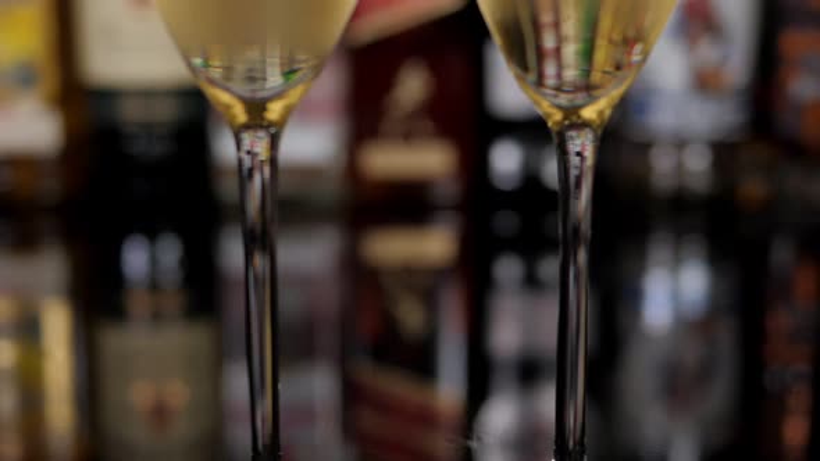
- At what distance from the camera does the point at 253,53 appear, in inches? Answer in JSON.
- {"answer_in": 24.0}
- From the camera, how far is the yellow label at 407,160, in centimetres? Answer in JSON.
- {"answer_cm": 101.3}
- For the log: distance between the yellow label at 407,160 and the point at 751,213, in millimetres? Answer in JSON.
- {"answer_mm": 228}
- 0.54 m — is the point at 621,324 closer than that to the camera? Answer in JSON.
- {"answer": false}
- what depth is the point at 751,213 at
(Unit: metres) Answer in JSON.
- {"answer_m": 1.048}
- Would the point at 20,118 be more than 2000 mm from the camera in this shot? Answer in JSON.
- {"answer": false}
